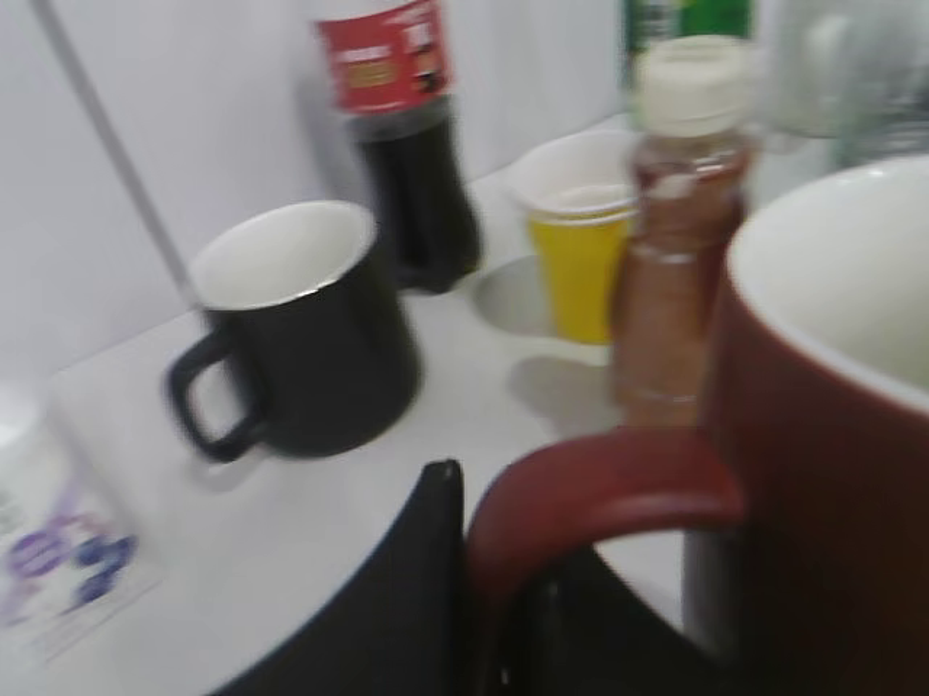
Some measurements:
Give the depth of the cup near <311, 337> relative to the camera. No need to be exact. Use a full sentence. The cup near <311, 337> lies at roughly 29 centimeters from the camera.
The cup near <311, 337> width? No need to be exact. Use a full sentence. The breadth of the cup near <311, 337> is about 10 centimeters.
